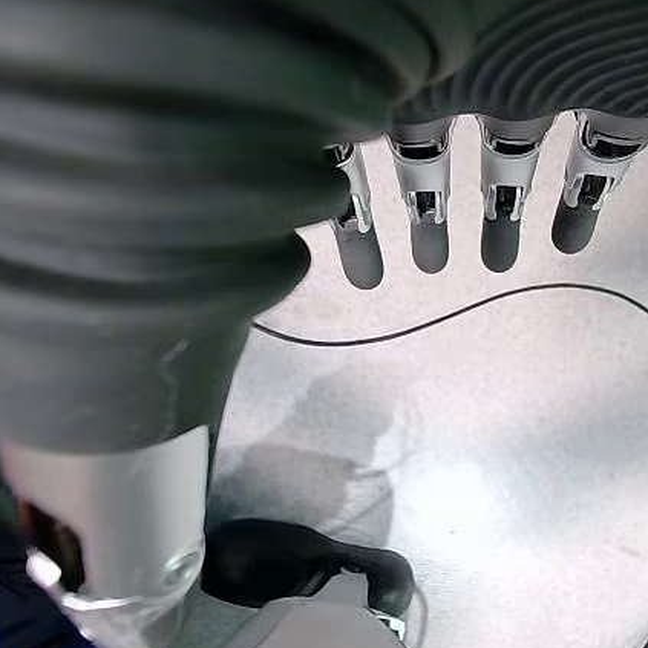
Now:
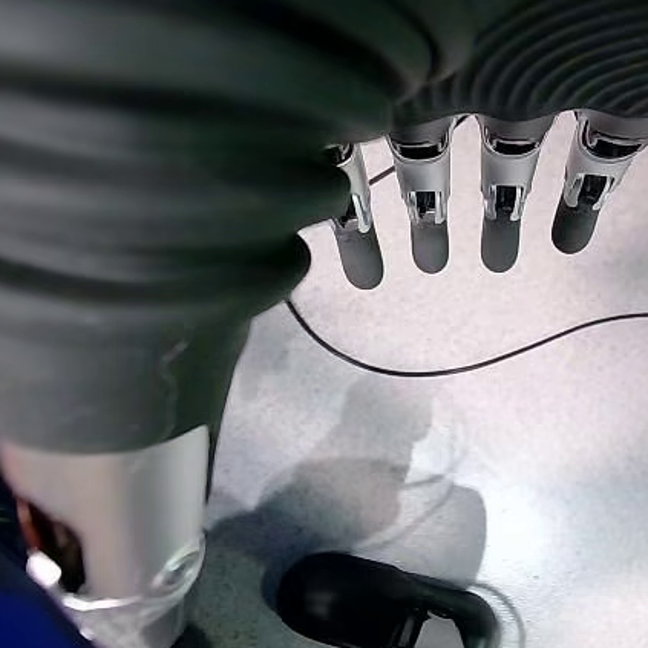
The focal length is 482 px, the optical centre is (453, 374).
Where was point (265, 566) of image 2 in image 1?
hidden
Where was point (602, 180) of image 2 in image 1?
on the gripper
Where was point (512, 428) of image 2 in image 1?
[430, 392]
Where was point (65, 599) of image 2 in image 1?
on the gripper
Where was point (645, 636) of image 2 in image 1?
[553, 581]
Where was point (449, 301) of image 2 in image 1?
hidden
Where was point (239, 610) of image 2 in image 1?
hidden
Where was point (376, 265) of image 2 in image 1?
on the gripper
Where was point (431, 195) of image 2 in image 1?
on the gripper
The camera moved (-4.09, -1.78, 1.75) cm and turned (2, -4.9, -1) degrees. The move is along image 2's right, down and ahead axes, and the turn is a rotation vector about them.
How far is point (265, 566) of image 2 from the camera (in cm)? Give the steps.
Same point in image 1: hidden, so can't triangulate
Depth by eye ~ 45.0 cm
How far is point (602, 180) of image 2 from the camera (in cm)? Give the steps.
Same point in image 1: it moves with the camera, so can't triangulate
Depth by eye ~ 13.2 cm
